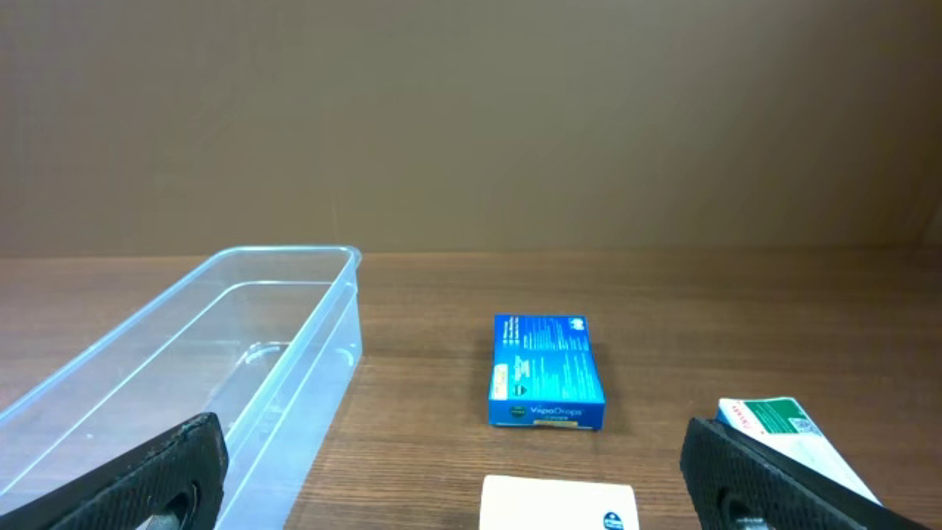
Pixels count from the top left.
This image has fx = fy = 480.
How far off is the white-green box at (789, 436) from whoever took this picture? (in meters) Depth: 0.301 m.
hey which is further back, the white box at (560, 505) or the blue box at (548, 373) The blue box is the farther one.
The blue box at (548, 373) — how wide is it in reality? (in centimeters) Looks like 8.0 cm.
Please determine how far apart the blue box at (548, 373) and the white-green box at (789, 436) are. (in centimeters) Around 15.8 cm.
